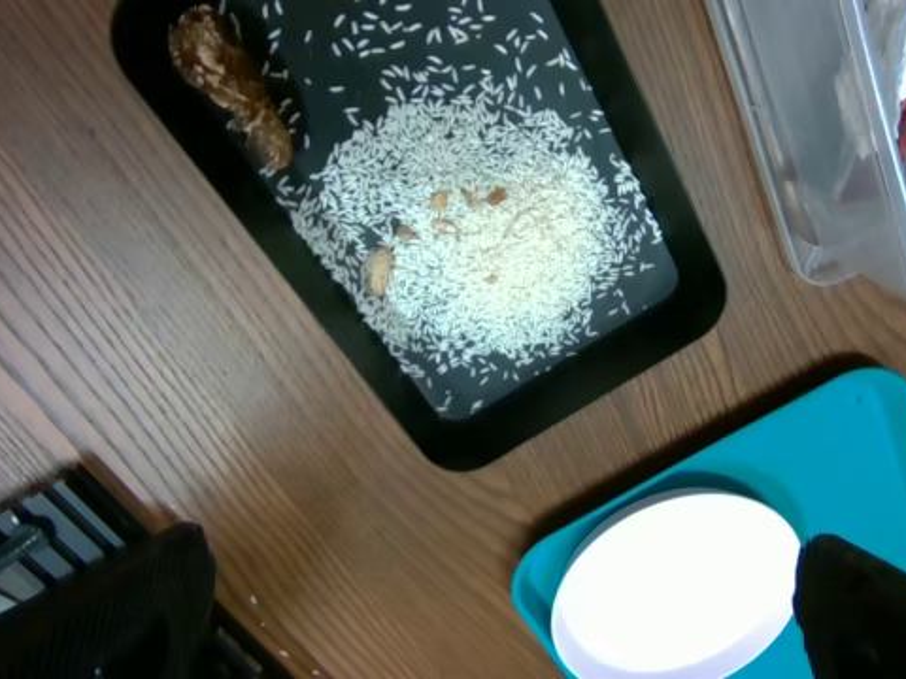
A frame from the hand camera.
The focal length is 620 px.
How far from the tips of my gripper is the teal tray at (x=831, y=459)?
The teal tray at (x=831, y=459) is located 41.0 centimetres from the end effector's fingertips.

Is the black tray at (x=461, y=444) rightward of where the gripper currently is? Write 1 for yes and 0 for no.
0

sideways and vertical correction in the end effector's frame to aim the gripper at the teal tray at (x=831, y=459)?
The in-plane displacement from the gripper axis to the teal tray at (x=831, y=459) amounts to 22.8 centimetres right and 19.3 centimetres down.

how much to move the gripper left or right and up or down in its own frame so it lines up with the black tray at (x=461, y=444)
In the gripper's own frame, pointing the fingers straight at the black tray at (x=461, y=444) calls for a shift of 2.8 centimetres left and 14.3 centimetres down.

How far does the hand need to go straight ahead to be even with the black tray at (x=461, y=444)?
Along the tool axis, the black tray at (x=461, y=444) sits beyond the tool tip by 23.0 centimetres.

